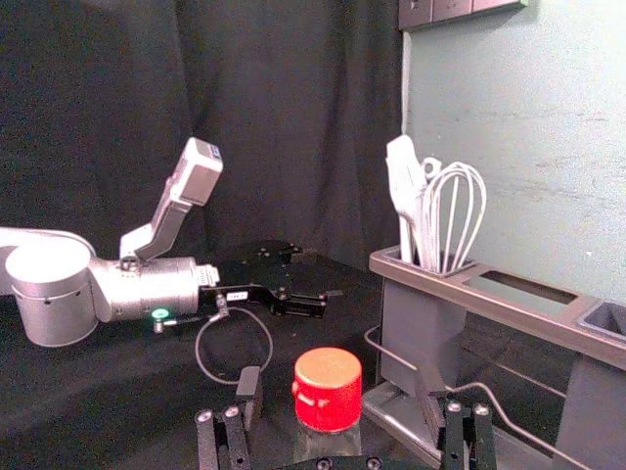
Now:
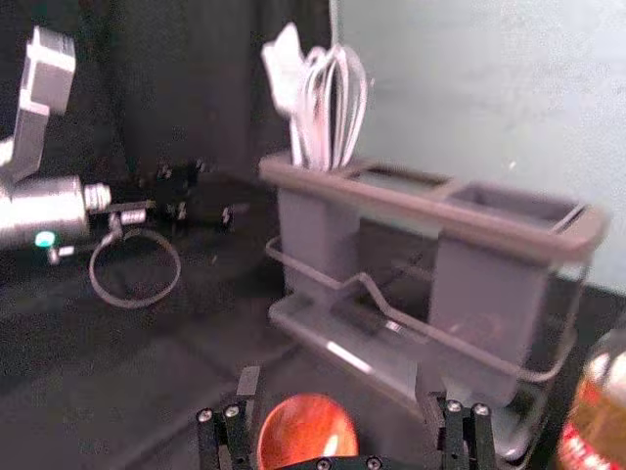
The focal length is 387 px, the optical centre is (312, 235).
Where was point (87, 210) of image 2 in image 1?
[199, 288]
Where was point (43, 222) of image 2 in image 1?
[163, 298]
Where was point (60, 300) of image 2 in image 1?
[154, 366]
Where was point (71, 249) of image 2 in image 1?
[176, 320]
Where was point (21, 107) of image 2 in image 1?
[171, 201]
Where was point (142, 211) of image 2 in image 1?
[245, 292]
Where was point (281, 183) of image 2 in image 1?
[388, 276]
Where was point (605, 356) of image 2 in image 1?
out of view
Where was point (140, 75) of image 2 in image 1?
[227, 152]
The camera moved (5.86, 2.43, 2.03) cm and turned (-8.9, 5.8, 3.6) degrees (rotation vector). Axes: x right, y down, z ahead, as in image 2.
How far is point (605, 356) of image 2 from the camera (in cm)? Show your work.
Match in image 1: out of view, so can't triangulate
Depth by eye ~ 19.0 cm
